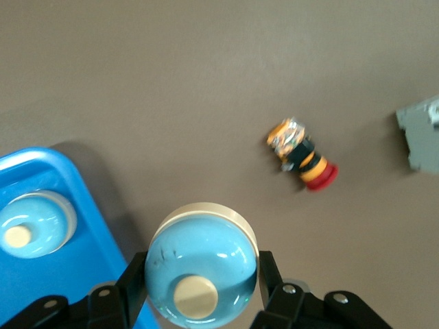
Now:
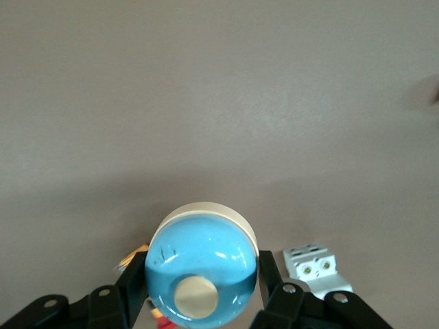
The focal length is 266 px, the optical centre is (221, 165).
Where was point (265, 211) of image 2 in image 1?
[378, 78]
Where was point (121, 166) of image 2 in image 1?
[250, 54]
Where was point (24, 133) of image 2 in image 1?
[156, 33]
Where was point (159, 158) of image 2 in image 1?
[284, 41]
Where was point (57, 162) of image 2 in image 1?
[192, 58]
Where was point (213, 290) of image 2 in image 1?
moved
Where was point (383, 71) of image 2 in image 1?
out of view
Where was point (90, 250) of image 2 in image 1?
[234, 138]
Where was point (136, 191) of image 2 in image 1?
[267, 76]
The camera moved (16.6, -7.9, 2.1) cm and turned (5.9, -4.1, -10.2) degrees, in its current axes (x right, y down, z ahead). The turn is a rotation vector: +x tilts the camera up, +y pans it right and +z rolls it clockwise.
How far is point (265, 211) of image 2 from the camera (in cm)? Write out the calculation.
In image 1: (378, 78)
Lens distortion: small
With the camera's turn undone = (378, 78) rotated by (-5.9, 4.1, 10.2) degrees = (412, 135)
Parallax in x = 412 - 265 = 147 px
Pixels from centre = 412 - 221 = 191 px
Depth = (focal length * move right - pixels from centre * move ahead) / parallax = (266 * 16.6 - 191 * 2.1) / 147 = (4415.6 - 401.1) / 147 = 4014.5 / 147 = 27.3 cm
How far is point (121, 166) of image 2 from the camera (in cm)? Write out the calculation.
In image 1: (250, 54)
Lens distortion: small
With the camera's turn undone = (250, 54) rotated by (-5.9, 4.1, 10.2) degrees = (284, 92)
Parallax in x = 284 - 121 = 163 px
Pixels from centre = 284 - 221 = 63 px
Depth = (focal length * move right - pixels from centre * move ahead) / parallax = (266 * 16.6 - 63 * 2.1) / 163 = (4415.6 - 132.3) / 163 = 4283.3 / 163 = 26.3 cm
